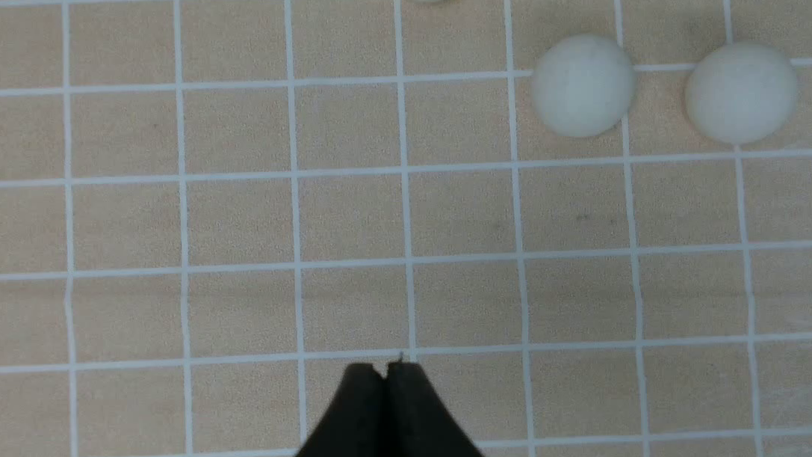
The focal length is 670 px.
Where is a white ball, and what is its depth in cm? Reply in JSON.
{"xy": [742, 81], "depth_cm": 25.6}
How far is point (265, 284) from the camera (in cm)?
28.6
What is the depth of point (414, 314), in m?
0.286
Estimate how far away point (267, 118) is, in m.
0.290
